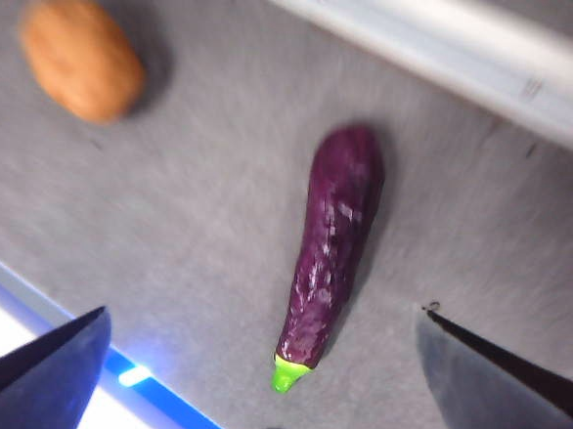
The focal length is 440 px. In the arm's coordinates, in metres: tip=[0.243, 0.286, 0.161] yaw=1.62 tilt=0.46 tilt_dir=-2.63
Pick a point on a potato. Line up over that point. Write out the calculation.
Potato: at (80, 56)
Where the gripper would land: (310, 286)
Error right in the picture ≈ -0.132 m
Error up in the picture ≈ 0.132 m
Picture right, in the arm's axes = (cos(yaw), sin(yaw)) = (cos(1.62), sin(1.62)) = (-0.049, 0.999)
Picture up, in the arm's axes = (-sin(yaw), cos(yaw)) = (-0.999, -0.049)
Move = error right × picture right + error up × picture up = -0.132 × (-0.049, 0.999) + 0.132 × (-0.999, -0.049) = (-0.125, -0.138) m
Target = tip + move = (0.243, 0.286) + (-0.125, -0.138) = (0.118, 0.148) m
Length of the move = √((-0.125)² + (-0.138)²) = 0.186 m
Lined up to begin with (within 0.02 m)? 0.186 ≥ 0.02, so no
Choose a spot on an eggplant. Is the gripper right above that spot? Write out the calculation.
Eggplant: at (348, 168)
Where the gripper would land: (310, 286)
Error right in the picture ≈ 0.021 m
Error up in the picture ≈ 0.067 m
Picture right, in the arm's axes = (cos(yaw), sin(yaw)) = (cos(1.62), sin(1.62)) = (-0.049, 0.999)
Picture up, in the arm's axes = (-sin(yaw), cos(yaw)) = (-0.999, -0.049)
Move = error right × picture right + error up × picture up = 0.021 × (-0.049, 0.999) + 0.067 × (-0.999, -0.049) = (-0.068, 0.018) m
Target = tip + move = (0.243, 0.286) + (-0.068, 0.018) = (0.175, 0.304) m
Length of the move = √((-0.068)² + 0.018²) = 0.070 m
Lined up (within 0.02 m)? 0.070 ≥ 0.02, so no
